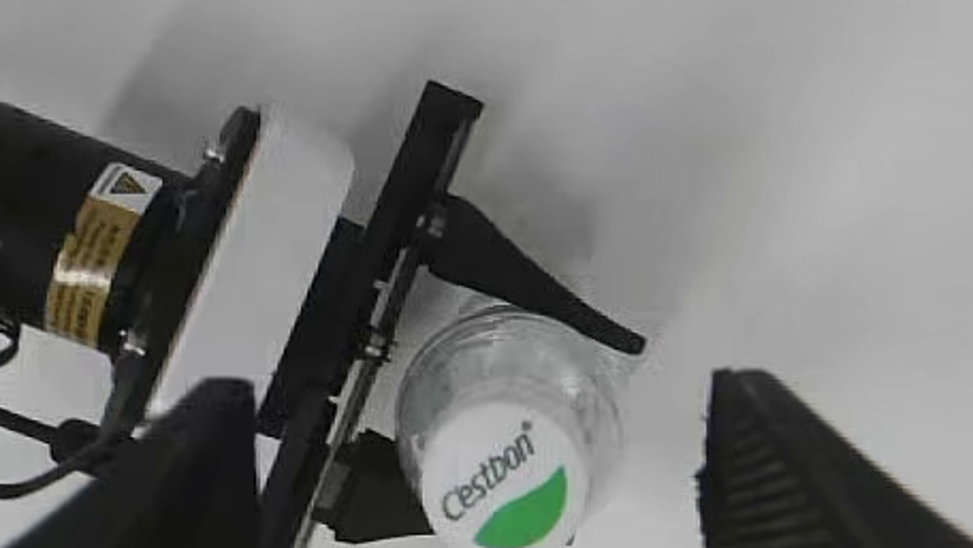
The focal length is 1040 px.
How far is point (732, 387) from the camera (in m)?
0.11
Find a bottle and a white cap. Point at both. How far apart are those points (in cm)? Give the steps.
Bottle: pixel (508, 423), depth ≈ 21.1 cm
White cap: pixel (504, 465), depth ≈ 20.9 cm
Difference across the image ≈ 0.8 cm
Depth difference = 21.1 − 20.9 = 0.2 cm
Total distance = √(difference across the image² + depth difference²) = √(0.8² + 0.2²) = 0.8 cm
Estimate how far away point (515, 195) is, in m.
0.40
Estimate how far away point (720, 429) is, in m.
0.11
